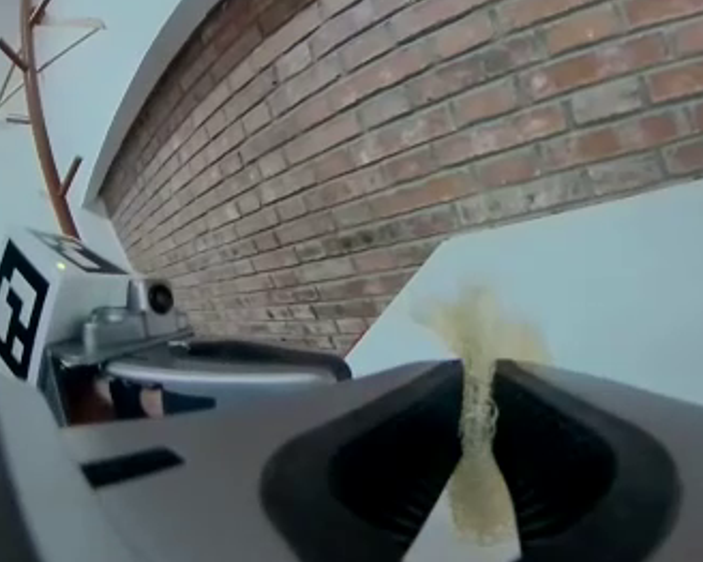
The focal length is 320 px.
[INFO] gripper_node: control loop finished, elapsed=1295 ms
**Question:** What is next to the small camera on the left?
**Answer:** A white box with black-and-white markings is next to the small camera.

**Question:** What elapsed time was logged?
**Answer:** 1295 ms

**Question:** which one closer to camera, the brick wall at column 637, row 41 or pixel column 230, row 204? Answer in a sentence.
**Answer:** Comparing how far the brick wall at column 637, row 41 and pixel column 230, row 204 are from the camera, the nearer is the brick wall at column 637, row 41.

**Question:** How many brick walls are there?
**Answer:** There is one brick wall.

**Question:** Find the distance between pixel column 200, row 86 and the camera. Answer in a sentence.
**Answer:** Measured from the camera, pixel column 200, row 86 is 83.7 centimetres away.

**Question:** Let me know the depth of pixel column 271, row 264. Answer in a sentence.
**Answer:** Seen from the camera, pixel column 271, row 264 lies at a depth of 100.1 centimetres.

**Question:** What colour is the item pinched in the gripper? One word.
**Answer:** Yellow

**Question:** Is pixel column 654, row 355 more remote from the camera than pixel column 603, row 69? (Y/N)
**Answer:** N

